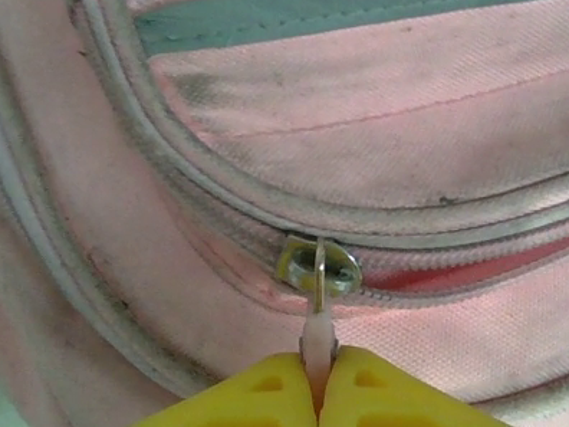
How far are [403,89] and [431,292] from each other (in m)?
0.04

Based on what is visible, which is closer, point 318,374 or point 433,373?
point 318,374

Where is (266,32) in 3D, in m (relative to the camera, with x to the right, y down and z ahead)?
(-0.004, -0.036, 0.110)

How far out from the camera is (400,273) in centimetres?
10.7

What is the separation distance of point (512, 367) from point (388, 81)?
0.07 m

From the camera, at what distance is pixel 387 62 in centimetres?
11.5

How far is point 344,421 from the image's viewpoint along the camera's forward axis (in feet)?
0.23

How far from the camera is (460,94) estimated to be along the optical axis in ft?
0.39

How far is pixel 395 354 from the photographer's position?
0.11 meters

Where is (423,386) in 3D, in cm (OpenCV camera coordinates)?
(1.9, 2.4, 7.9)

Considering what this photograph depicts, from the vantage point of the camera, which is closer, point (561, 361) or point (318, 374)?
point (318, 374)

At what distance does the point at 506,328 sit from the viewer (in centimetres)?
11.9

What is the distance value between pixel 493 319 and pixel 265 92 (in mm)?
66

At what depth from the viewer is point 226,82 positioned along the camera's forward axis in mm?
108

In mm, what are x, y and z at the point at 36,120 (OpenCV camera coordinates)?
(-53, -20, 123)

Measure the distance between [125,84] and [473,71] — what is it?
0.238ft

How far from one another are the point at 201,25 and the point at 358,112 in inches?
1.39

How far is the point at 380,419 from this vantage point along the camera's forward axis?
0.240 ft

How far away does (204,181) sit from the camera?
101mm

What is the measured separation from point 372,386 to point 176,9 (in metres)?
0.08
